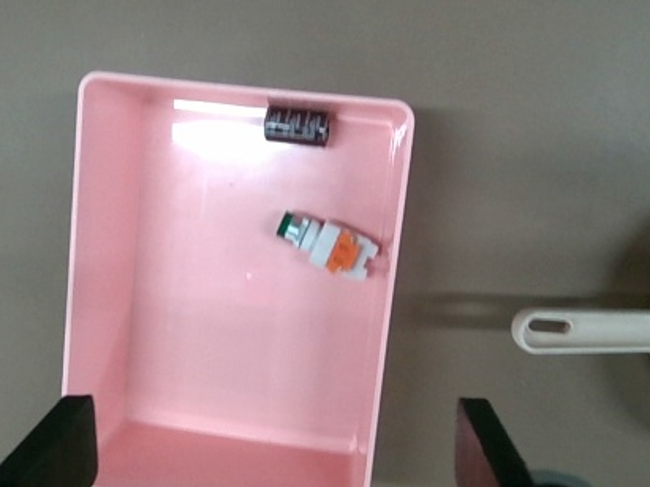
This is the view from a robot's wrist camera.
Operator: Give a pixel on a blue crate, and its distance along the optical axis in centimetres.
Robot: I can't spot any blue crate.
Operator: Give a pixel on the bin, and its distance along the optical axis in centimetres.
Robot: [105, 290], 51 cm
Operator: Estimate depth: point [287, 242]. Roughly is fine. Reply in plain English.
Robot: 54 cm or so.
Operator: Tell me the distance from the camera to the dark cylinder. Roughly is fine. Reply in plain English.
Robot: Roughly 50 cm.
